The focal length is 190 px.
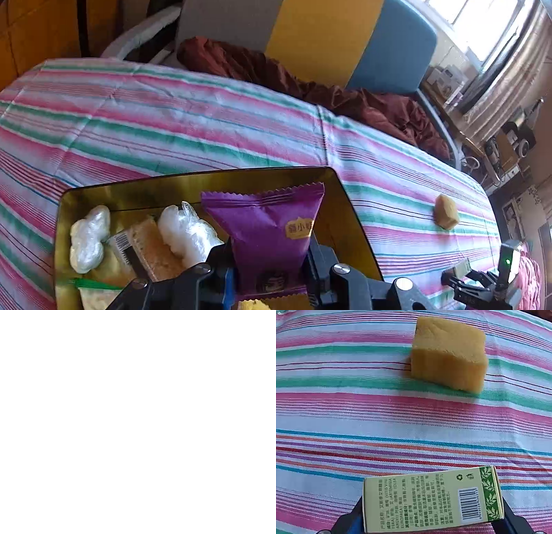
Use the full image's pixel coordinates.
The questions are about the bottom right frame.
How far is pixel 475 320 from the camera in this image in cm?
21.9

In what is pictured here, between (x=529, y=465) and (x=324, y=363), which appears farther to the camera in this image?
(x=324, y=363)

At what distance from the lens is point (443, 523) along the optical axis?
8.1 cm

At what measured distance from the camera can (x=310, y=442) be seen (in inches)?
5.19

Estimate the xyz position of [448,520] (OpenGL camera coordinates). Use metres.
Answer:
(0.016, -0.046, -0.082)

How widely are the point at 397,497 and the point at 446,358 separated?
102 mm

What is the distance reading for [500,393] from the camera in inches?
6.35

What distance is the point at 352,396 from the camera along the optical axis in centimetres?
15.3

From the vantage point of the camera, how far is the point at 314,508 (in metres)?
0.11

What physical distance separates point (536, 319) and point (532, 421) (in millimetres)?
233

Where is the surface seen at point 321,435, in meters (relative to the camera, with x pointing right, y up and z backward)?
(-0.071, -0.009, -0.135)

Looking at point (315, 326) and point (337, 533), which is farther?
point (315, 326)

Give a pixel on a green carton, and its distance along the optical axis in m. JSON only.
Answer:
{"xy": [433, 501], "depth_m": 0.088}

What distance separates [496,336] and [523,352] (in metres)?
0.04

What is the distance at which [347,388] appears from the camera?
0.16 meters

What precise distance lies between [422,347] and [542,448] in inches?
5.04

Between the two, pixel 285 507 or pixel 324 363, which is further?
pixel 324 363

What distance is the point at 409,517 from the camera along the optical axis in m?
0.08
